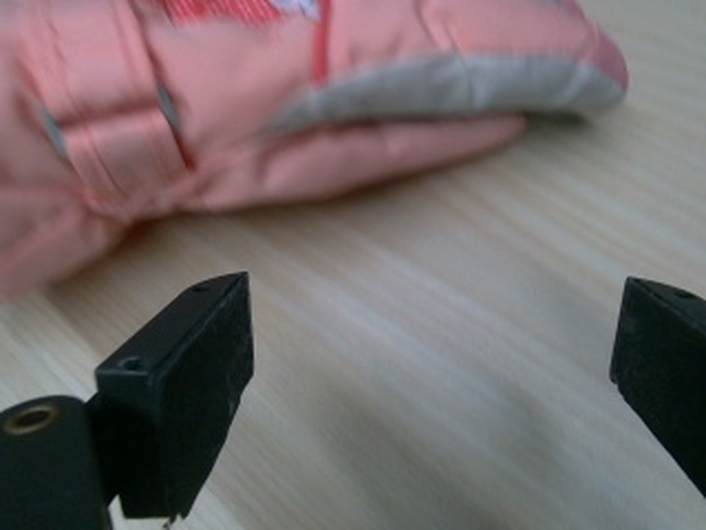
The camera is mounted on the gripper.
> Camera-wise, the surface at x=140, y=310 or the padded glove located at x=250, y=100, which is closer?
Between the padded glove located at x=250, y=100 and the surface at x=140, y=310, the nearer to the camera turns out to be the padded glove located at x=250, y=100.
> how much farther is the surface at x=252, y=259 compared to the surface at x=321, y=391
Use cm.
In this image, the surface at x=252, y=259 is behind the surface at x=321, y=391 by roughly 2.1 centimeters.
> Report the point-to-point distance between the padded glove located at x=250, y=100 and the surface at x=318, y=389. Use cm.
The distance separating the padded glove located at x=250, y=100 and the surface at x=318, y=389 is roughly 7.8 centimeters.
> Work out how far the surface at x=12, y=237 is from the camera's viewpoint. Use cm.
The surface at x=12, y=237 sits 12.5 centimeters from the camera.
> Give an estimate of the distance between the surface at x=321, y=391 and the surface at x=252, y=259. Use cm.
As the crow flies, the surface at x=321, y=391 to the surface at x=252, y=259 is 4.8 centimeters.
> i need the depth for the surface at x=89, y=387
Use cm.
The distance from the camera to the surface at x=89, y=387 is 13.6 centimeters.
